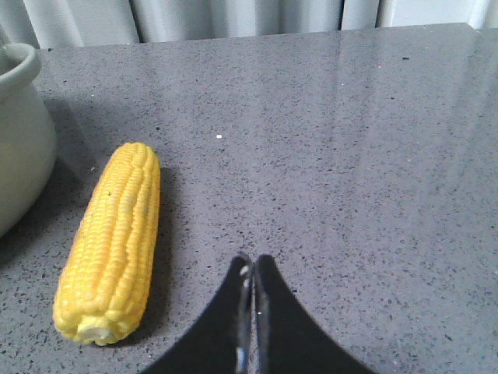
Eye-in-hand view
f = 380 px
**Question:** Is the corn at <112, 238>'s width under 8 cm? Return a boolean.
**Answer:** true

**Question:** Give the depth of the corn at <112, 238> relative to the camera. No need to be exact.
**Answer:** 9 in

